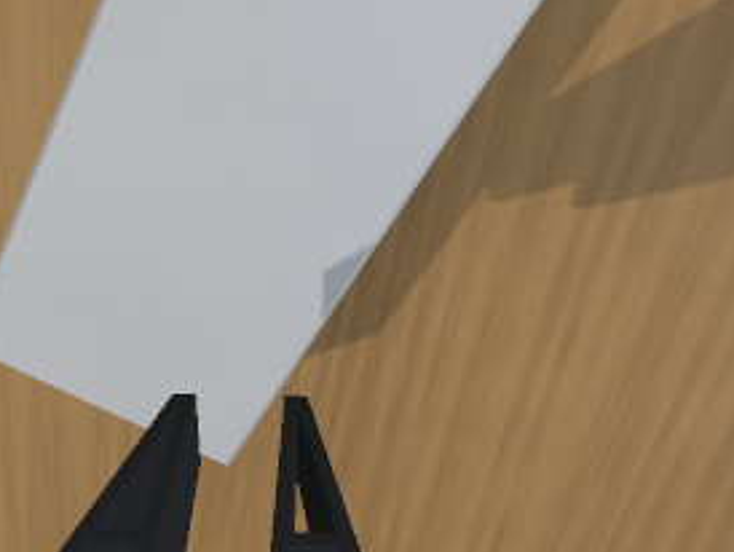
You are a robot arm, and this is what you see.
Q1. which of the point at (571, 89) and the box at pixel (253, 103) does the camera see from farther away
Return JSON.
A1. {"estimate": "point at (571, 89)"}

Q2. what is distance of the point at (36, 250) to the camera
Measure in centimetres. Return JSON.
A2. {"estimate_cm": 11.8}

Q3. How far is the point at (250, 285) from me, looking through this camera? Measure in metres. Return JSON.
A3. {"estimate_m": 0.120}

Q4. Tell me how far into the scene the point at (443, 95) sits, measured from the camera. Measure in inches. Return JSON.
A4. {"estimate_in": 4.1}

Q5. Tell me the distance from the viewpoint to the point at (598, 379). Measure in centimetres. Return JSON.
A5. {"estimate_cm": 15.7}

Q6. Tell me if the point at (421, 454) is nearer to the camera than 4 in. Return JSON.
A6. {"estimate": false}

